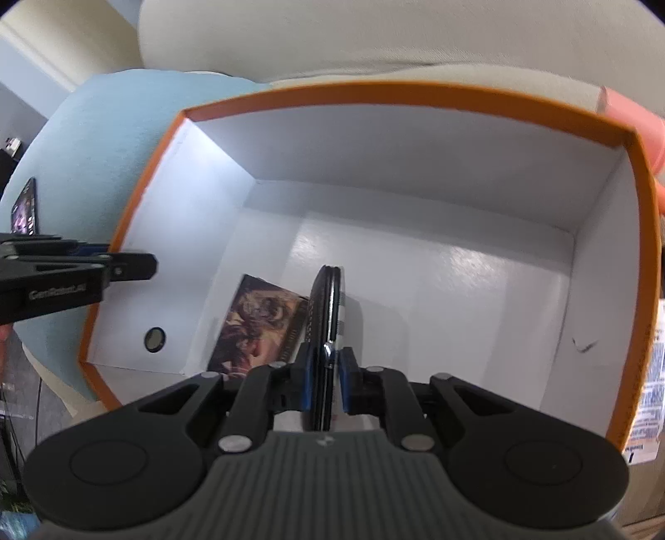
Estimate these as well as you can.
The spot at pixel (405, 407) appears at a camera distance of 7.1 cm.
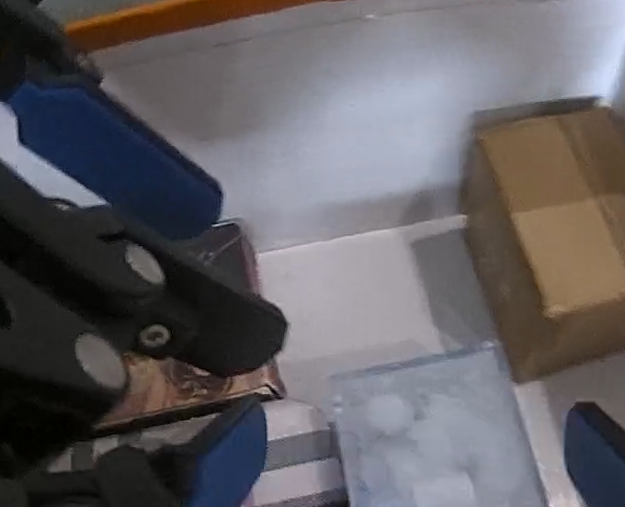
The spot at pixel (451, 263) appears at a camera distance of 23.9 cm.
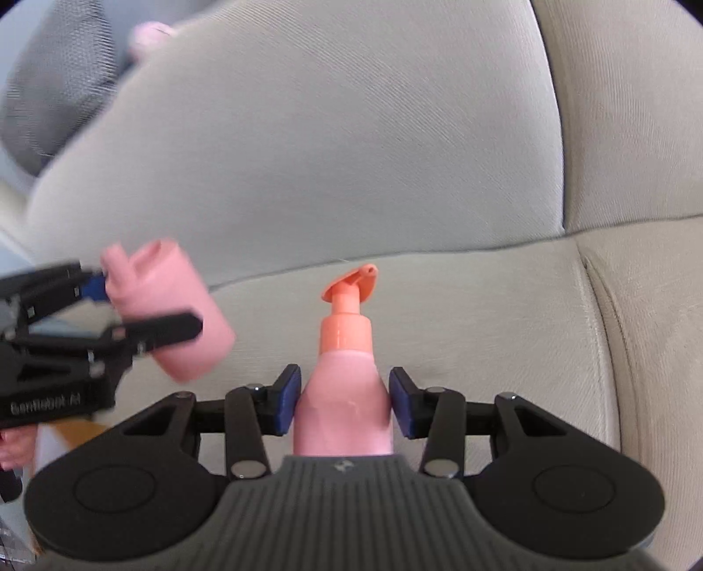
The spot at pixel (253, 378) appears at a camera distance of 31.0 cm.
